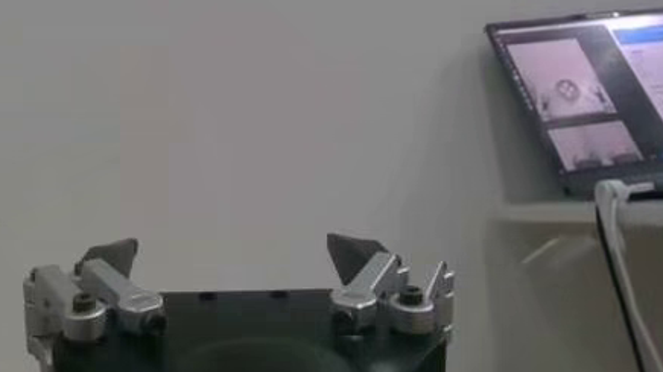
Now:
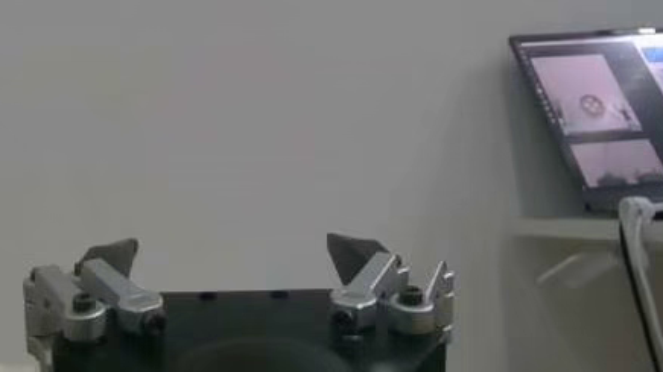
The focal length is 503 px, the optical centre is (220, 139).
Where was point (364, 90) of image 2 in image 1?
[344, 84]
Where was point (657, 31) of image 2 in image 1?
[626, 13]
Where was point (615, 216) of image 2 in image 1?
[592, 199]
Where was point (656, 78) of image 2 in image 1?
[627, 60]
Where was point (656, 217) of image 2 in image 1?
[630, 199]
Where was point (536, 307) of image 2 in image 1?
[520, 289]
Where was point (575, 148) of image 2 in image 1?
[552, 132]
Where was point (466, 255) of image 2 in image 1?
[450, 242]
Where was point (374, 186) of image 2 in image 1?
[359, 178]
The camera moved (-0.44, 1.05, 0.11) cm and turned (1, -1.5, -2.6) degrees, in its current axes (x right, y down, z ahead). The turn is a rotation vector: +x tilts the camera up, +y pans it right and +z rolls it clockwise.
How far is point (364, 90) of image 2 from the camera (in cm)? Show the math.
Same point in image 1: (344, 84)
Lens distortion: small
Without the rotation = (344, 84) rotated by (-1, 1.5, 2.6) degrees = (360, 99)
Shift in y = 99 − 90 = 9 px, too small to triangulate
Depth by eye ≈ 68.3 cm
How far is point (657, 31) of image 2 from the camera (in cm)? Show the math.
Same point in image 1: (626, 13)
Lens distortion: small
Without the rotation = (626, 13) rotated by (-1, 1.5, 2.6) degrees = (652, 39)
Shift in y = 39 − 31 = 8 px, too small to triangulate
Depth by eye ≈ 69.1 cm
